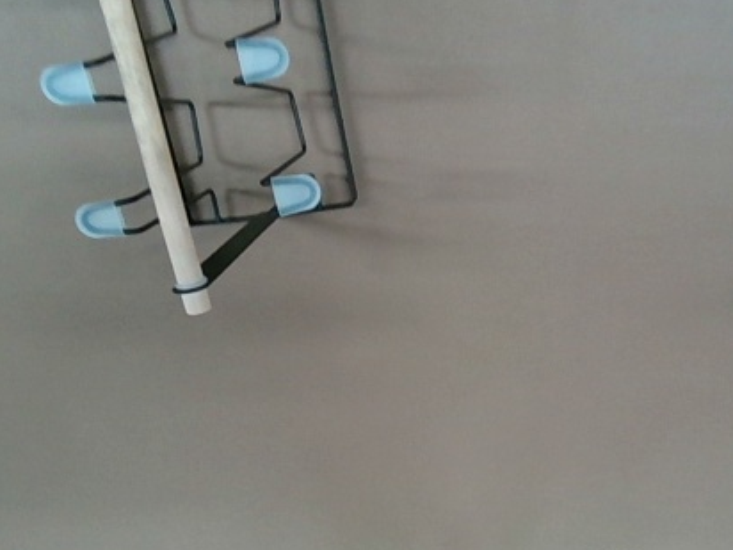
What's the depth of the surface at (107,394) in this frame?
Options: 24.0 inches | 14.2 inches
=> 24.0 inches
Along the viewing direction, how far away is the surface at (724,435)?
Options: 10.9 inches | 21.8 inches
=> 21.8 inches
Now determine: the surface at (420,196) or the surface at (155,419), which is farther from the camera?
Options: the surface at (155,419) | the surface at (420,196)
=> the surface at (155,419)
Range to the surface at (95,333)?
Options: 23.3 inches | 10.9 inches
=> 23.3 inches
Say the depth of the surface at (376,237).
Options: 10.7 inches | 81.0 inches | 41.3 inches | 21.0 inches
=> 21.0 inches
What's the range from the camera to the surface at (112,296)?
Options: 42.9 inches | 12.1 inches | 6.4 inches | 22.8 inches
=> 22.8 inches
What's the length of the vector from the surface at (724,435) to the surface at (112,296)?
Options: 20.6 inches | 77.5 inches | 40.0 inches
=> 20.6 inches
